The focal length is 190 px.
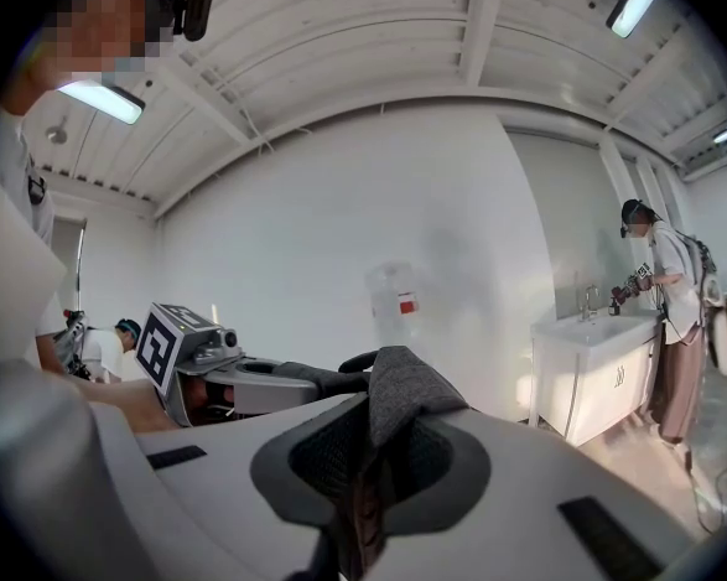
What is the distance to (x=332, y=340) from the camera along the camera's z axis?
1.237 m

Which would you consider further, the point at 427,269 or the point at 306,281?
the point at 306,281

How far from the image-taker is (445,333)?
1083 millimetres

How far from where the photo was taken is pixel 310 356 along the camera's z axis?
126.7 centimetres

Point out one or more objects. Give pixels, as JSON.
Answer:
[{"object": "fabric", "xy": [389, 390]}]

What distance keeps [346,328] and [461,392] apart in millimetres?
877

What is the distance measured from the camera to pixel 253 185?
146.5 cm

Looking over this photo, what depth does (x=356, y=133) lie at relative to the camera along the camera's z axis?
1.280 m

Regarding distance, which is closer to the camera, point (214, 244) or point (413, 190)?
point (413, 190)

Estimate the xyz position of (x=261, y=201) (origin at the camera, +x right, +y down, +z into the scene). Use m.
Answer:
(-0.862, -0.758, 1.428)

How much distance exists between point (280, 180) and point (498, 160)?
1711 millimetres

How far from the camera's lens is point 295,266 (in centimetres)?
132.0

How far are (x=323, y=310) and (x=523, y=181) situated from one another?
5.656ft

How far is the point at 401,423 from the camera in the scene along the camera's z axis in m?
0.075

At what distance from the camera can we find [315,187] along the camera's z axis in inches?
52.11

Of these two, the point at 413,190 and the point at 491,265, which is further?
the point at 413,190

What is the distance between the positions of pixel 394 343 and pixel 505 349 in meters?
0.779

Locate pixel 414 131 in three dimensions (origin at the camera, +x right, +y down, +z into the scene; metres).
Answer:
(0.369, -1.228, 1.182)
